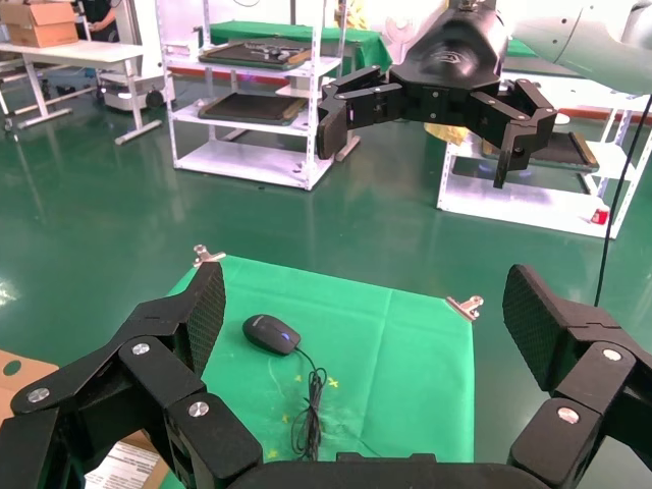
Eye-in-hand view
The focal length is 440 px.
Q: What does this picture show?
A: It shows a robot gripper's view of a wired black mouse on a green cloth, with another robot arm and white shelves in a workshop-like room.
Q: Range to the point at x=646, y=374? In millimetres, please.
A: 100 millimeters
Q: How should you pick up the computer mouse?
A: Grip it gently by the sides of its body and lift slowly, so the attached cord doesn't snag or get pulled.
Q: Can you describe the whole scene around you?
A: A black computer mouse with a bundled cord lies on a green cloth held by metal clips, with my black gripper fingers in the foreground. Another robot arm with a black gripper reaches in from the upper right. Behind it are white shelving units, a table with a cardboard box on it, and a shiny green floor.
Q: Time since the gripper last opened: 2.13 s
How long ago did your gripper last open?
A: My gripper last opened 2.13 seconds ago.
